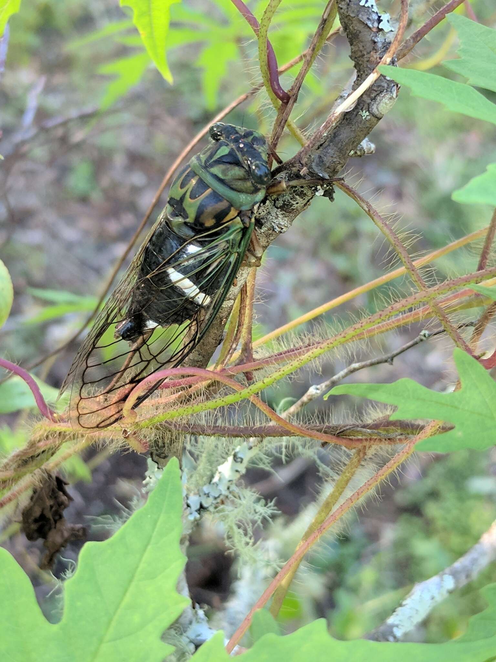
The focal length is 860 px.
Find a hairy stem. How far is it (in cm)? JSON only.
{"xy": [319, 523], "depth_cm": 13.1}
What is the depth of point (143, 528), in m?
0.10
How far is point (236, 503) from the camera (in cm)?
15.5
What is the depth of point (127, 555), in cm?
9.9
